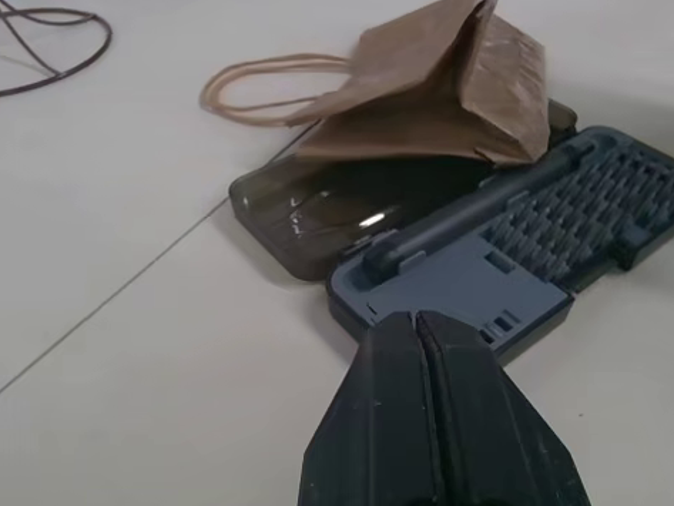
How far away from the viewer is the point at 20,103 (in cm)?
42.6

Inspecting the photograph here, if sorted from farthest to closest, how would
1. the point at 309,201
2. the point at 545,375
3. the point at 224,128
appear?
the point at 224,128 → the point at 309,201 → the point at 545,375

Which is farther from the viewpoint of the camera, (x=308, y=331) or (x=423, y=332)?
(x=308, y=331)

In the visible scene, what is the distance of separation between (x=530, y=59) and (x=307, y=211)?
16.2cm

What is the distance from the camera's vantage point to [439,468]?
59 millimetres

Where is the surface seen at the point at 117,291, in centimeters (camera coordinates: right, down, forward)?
(-11.0, 2.0, 28.6)

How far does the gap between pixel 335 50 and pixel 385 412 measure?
43.1cm

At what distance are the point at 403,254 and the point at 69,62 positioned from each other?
36.6 centimetres

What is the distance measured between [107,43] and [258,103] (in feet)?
0.567

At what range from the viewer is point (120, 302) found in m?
0.280

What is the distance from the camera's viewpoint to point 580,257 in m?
0.249

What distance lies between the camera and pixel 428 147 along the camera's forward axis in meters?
0.298

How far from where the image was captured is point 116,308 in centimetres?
27.7

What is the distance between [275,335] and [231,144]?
6.33 inches

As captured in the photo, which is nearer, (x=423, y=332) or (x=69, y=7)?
(x=423, y=332)

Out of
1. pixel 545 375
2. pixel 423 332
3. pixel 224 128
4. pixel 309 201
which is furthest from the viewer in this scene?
pixel 224 128

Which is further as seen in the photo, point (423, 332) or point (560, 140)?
point (560, 140)

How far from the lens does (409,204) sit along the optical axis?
0.954ft

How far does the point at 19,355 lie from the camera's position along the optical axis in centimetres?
25.8

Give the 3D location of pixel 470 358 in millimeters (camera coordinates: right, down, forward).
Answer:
(18, 14, 72)

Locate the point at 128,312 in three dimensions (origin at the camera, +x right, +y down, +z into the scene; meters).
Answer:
(-0.101, 0.029, 0.275)

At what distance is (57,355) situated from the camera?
0.258 meters

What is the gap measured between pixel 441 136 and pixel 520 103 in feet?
0.146
